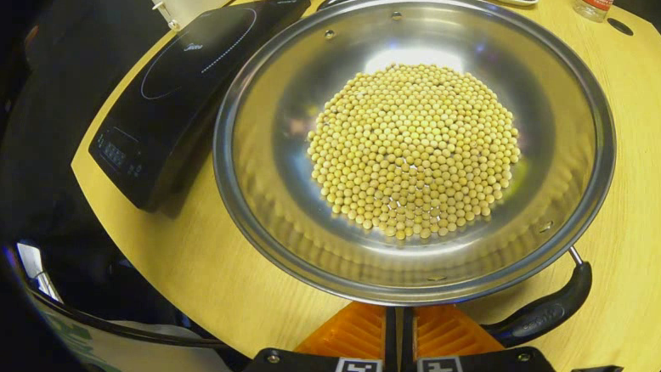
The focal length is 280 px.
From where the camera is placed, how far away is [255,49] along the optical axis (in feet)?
0.859

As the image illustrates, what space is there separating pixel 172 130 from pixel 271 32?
0.165m

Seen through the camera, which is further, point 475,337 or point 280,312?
point 280,312

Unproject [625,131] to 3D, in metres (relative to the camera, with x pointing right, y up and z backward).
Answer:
(0.302, 0.063, -0.152)

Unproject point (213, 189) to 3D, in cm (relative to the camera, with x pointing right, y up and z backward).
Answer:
(-11.9, -0.6, -26.0)

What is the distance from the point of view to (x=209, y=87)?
0.821 feet

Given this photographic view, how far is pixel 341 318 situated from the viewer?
0.105 m

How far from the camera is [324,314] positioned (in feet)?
0.610

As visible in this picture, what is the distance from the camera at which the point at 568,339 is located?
0.374 feet

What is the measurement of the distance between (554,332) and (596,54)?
1.270ft

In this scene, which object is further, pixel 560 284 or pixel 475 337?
pixel 560 284

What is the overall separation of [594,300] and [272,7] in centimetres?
51.2

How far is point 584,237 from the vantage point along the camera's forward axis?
0.141 m

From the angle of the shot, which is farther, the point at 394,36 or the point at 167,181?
the point at 167,181

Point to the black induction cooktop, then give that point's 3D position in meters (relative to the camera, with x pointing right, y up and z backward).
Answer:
[189,81], at (-0.173, 0.130, -0.267)

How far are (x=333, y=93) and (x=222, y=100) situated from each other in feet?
0.417

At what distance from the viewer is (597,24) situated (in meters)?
0.199

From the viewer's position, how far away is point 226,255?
0.230 metres

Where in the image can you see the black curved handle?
(545, 311)

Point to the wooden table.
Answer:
[656, 200]
